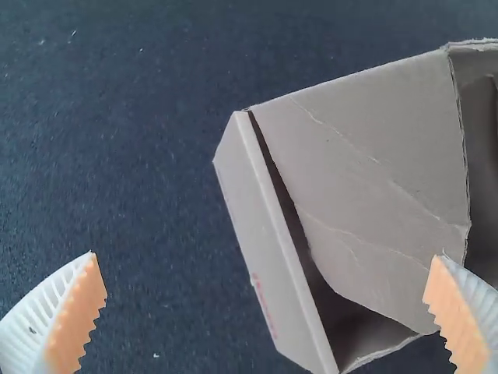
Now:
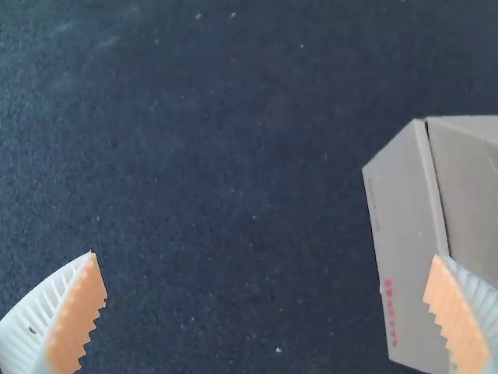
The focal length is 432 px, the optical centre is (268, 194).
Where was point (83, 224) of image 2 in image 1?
out of view
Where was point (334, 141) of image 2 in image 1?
[179, 139]
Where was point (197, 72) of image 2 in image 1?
[44, 98]
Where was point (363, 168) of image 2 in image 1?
[213, 160]
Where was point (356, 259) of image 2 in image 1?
[220, 255]
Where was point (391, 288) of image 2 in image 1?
[259, 281]
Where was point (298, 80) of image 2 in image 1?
[138, 84]
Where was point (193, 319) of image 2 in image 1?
hidden
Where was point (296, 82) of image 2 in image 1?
[136, 87]
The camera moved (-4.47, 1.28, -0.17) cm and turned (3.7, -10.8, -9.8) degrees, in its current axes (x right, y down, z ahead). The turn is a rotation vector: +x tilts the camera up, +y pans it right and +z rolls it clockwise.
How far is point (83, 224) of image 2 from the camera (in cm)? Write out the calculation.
In image 1: out of view, so can't triangulate
Estimated depth ~ 25.7 cm
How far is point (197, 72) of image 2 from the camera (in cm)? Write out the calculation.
In image 1: (44, 98)
Lens distortion: too large to triangulate
Estimated depth ~ 28.5 cm
